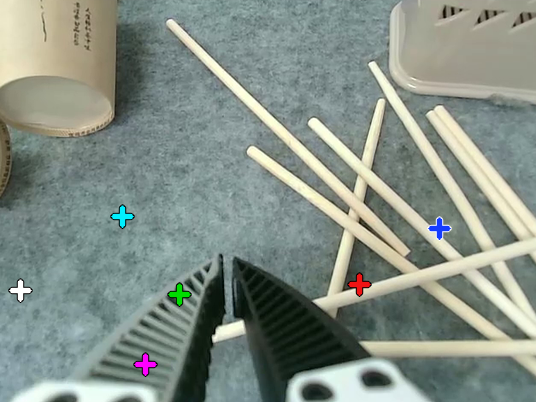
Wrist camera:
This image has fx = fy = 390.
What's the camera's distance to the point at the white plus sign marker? Estimated at 7.3 in.
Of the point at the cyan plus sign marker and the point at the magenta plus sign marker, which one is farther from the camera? The farther one is the point at the cyan plus sign marker.
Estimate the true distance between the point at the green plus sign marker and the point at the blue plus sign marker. I'd say 5.4 in.
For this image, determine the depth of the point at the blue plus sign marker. Close to 7.4 in.
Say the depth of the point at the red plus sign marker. 7.0 in.
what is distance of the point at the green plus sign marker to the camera Estimated at 4.2 in.
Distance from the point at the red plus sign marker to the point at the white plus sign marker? Straight line: 6.3 in.
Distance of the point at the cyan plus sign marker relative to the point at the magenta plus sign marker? I get 5.0 in.
